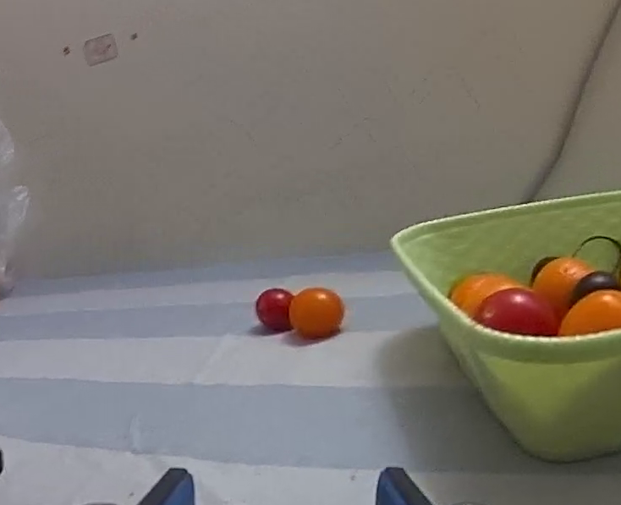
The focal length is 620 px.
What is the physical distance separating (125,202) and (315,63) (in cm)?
22.1

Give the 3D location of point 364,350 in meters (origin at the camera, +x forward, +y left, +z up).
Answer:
(0.307, -0.027, -0.048)

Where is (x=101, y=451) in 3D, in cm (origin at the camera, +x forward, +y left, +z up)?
(25.4, 9.1, -8.5)

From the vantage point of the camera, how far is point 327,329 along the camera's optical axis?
329mm

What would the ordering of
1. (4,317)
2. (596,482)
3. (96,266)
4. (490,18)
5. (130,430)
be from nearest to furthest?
(596,482) < (130,430) < (490,18) < (4,317) < (96,266)

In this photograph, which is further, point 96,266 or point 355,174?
point 96,266

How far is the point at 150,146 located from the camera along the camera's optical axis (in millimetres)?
546

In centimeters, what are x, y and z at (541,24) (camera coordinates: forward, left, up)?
(42.7, -17.2, 17.3)

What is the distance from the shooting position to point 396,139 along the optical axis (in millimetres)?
486

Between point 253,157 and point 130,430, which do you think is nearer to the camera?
point 130,430

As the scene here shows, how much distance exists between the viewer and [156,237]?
1.878ft

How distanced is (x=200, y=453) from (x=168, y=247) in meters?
0.353

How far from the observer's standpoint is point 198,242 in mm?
562

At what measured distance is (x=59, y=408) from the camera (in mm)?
304

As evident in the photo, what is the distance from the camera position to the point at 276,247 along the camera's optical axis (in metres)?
0.543

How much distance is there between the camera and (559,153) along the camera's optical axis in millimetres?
453

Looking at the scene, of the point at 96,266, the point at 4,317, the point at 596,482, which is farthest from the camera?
the point at 96,266

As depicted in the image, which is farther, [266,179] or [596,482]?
[266,179]

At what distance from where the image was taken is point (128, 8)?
510 mm

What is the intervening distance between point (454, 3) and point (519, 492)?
371 millimetres

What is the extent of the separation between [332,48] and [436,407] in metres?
0.324

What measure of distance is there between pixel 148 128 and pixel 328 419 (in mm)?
375

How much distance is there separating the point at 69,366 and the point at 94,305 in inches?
5.15
